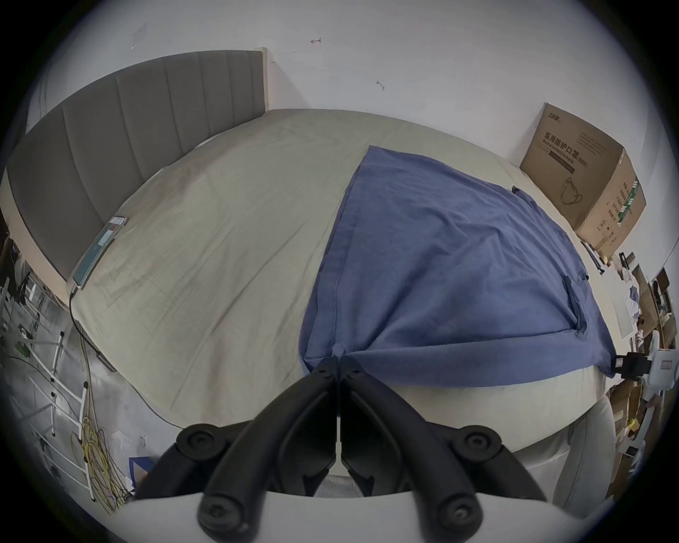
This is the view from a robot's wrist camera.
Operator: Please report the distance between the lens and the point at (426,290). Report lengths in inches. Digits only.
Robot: 7.4
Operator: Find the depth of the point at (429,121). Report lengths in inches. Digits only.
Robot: 30.0
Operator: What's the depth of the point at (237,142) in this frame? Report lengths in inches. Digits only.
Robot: 16.9
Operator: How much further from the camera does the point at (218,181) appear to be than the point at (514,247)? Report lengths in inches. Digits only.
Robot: 2.3
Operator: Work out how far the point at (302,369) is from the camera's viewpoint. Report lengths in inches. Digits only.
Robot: 5.5
